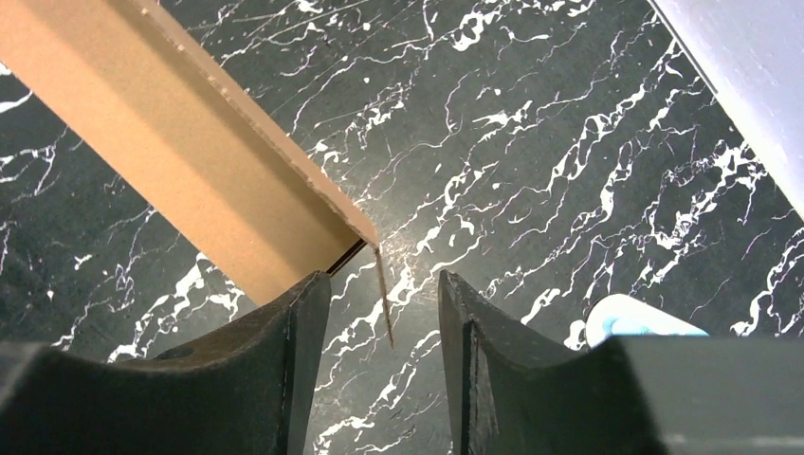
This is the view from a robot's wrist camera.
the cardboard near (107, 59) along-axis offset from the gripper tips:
8.3 centimeters
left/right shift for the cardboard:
left by 11.4 centimeters
